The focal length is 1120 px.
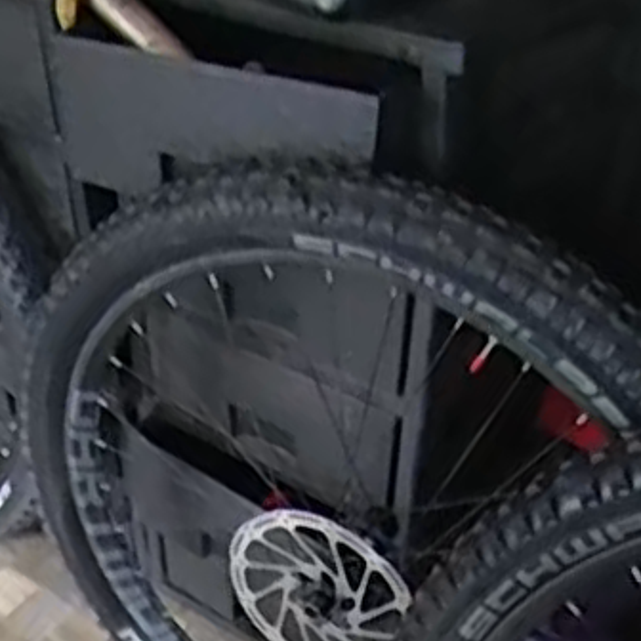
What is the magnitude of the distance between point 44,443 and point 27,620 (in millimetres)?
428

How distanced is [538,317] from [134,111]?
374 mm

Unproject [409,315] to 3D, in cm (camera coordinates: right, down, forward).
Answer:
(7.2, -0.3, 92.8)

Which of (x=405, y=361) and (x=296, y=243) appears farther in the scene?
(x=405, y=361)

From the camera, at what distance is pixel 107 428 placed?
1.049m

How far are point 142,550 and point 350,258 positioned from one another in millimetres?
674

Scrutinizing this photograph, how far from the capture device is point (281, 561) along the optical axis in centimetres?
92.6

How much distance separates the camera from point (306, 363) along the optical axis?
1007 millimetres

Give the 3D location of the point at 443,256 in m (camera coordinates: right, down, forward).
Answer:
(0.080, -0.041, 0.743)

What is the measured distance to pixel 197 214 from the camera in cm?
82.4

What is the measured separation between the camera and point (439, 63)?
818mm

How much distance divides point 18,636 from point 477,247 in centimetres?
88.3

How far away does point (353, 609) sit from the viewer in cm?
90.2

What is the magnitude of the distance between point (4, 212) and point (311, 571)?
0.465 metres

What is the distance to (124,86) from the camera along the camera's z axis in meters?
0.899

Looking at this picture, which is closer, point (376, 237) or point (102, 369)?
point (376, 237)

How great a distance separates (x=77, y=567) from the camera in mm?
1117

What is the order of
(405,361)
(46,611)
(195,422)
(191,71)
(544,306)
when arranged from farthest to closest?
(46,611) → (195,422) → (405,361) → (191,71) → (544,306)

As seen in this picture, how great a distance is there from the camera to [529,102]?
3.499 ft

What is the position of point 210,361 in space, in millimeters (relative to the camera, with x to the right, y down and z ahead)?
(-109, 41, 1106)

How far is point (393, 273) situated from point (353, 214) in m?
0.049

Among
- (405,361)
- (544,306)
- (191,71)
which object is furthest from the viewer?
(405,361)
